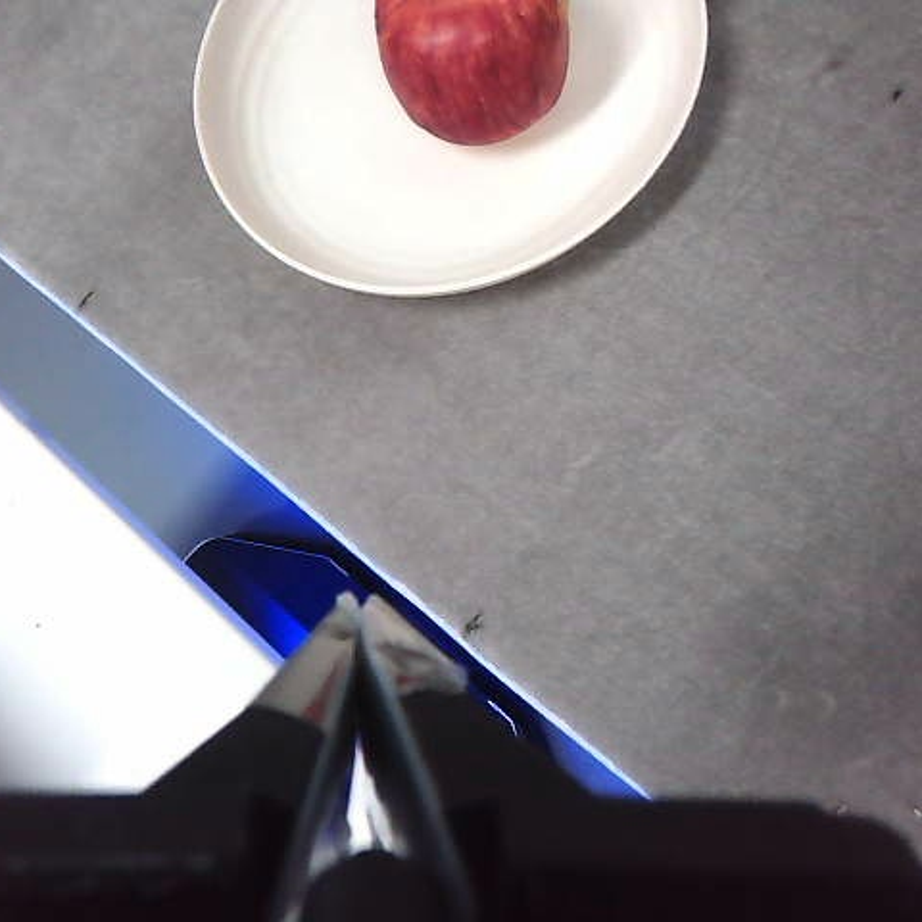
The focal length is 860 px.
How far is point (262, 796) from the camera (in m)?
0.075
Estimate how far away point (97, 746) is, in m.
0.336
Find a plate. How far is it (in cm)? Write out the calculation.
Pixel: (346, 173)
Endpoints: (200, 148), (671, 148)
Span in the image = 671 - 200 = 471 px
True span ~ 18.5 cm
Depth = focal length * true span / span in the image = 860 * 18.5 / 471 = 33.8 cm
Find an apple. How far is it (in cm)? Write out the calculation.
Pixel: (471, 64)
Endpoints: (385, 72), (565, 72)
Span in the image = 565 - 385 = 180 px
True span ~ 6.5 cm
Depth = focal length * true span / span in the image = 860 * 6.5 / 180 = 31.1 cm
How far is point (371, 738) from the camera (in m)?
0.111
